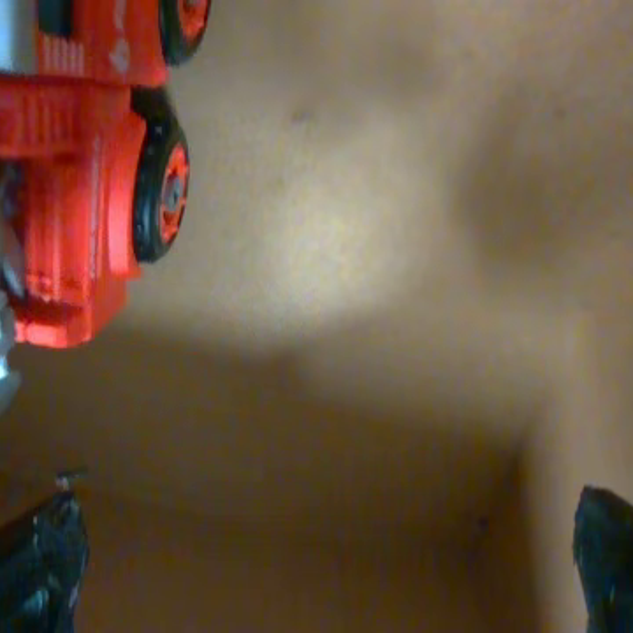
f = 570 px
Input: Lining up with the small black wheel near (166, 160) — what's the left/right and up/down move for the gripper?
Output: Left 32 millimetres, up 51 millimetres
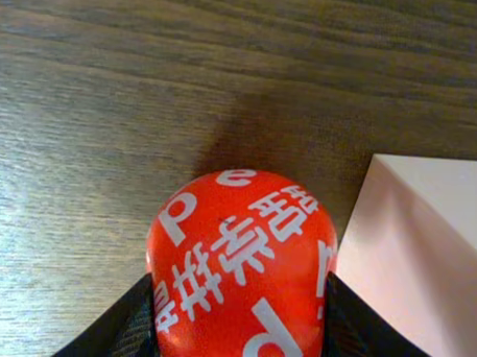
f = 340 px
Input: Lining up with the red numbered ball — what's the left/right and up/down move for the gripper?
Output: Right 1 millimetre, up 24 millimetres
